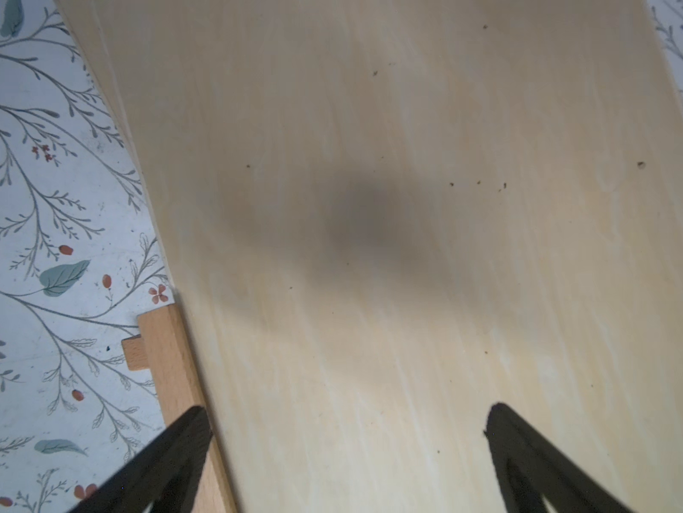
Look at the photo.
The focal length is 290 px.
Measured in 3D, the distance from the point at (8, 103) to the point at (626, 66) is 36.4 centimeters.
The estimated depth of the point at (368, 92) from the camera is 15.6 centimeters.
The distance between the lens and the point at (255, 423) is 15.3 centimeters.
